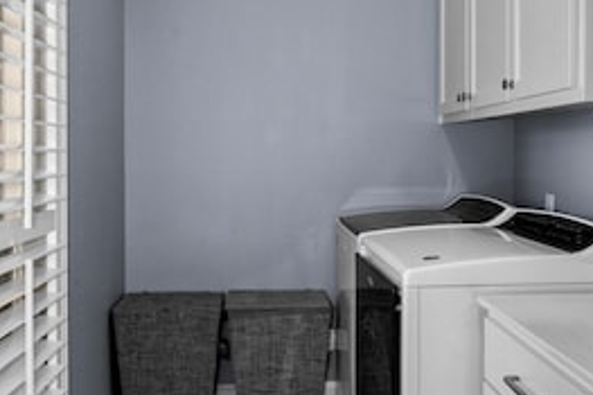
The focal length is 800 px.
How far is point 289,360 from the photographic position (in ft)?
11.5

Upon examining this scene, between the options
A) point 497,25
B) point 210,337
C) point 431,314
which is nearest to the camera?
point 431,314

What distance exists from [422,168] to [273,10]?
1034mm

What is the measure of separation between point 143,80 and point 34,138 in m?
1.44

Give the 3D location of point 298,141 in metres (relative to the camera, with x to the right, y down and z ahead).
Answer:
(0.01, -0.27, 3.81)

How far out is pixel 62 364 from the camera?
2582 millimetres

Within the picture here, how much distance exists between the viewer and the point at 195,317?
3.45 m

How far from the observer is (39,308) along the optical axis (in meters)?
2.33

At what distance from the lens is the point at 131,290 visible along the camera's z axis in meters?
3.80

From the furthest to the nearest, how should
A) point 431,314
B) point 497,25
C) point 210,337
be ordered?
point 210,337 → point 497,25 → point 431,314

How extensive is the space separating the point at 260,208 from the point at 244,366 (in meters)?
0.75

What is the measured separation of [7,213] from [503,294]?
130 centimetres

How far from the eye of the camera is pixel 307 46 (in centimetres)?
379

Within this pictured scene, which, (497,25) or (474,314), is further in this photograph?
(497,25)

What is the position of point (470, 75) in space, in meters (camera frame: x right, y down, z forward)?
(0.70, -0.49, 3.20)

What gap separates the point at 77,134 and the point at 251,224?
3.82ft

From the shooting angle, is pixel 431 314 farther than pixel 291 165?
No

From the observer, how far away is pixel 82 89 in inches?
115

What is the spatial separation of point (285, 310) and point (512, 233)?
1.09 metres

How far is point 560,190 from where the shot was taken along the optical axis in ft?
10.7

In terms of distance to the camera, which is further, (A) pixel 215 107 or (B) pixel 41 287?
(A) pixel 215 107

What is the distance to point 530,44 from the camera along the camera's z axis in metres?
2.49

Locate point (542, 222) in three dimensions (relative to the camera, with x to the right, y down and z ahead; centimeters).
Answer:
(82, 8, 267)
